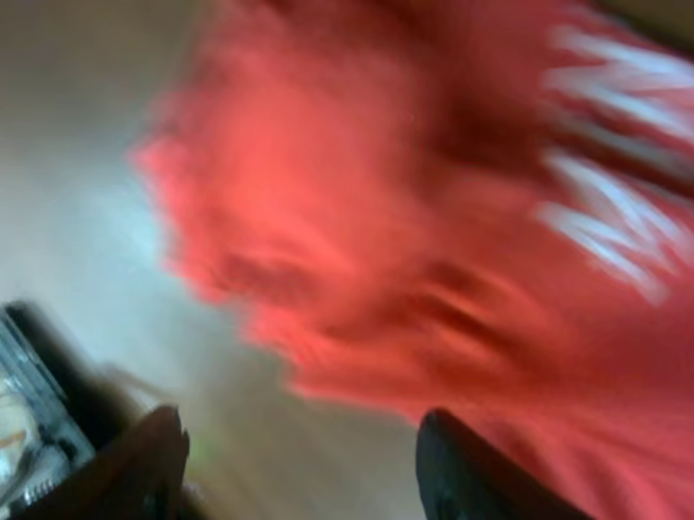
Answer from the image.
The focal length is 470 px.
**Question:** Left or right of the claw is the red fabric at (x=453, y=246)?
**Answer:** right

**Question:** Does the TCP fall short of the red fabric after 16 centimetres along its heading?
**Answer:** no

